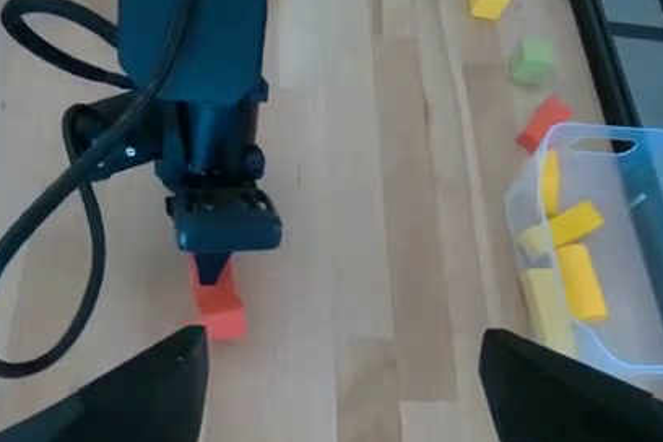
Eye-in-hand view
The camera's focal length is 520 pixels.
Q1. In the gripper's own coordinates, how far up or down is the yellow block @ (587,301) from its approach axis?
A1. Down: 0.112 metres.

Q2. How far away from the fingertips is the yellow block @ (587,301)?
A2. Approximately 0.381 metres.

